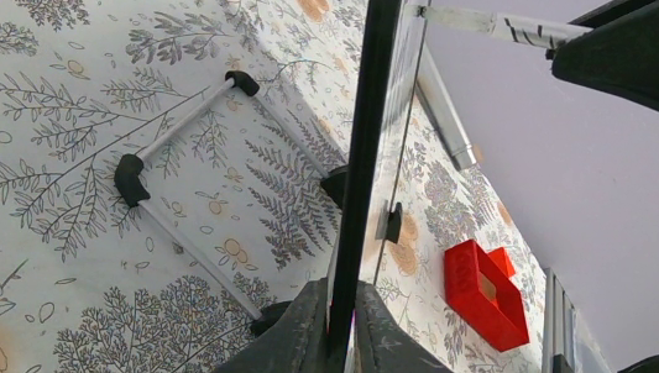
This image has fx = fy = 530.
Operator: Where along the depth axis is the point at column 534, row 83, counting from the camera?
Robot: roughly 29.4 inches
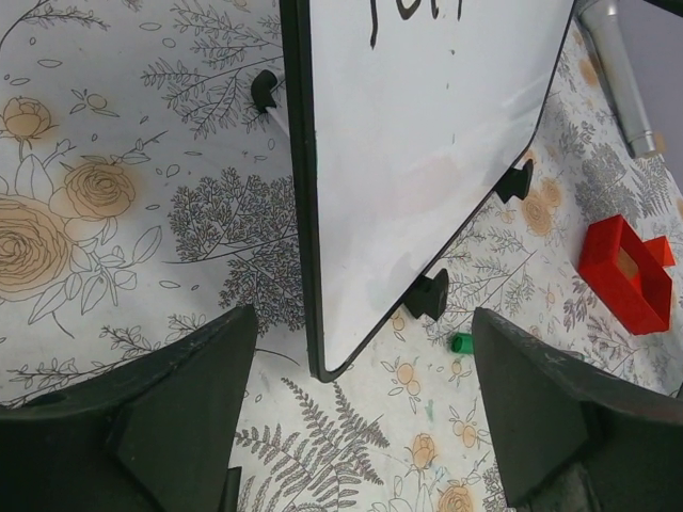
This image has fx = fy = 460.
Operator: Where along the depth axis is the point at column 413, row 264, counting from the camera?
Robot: roughly 9.4 inches
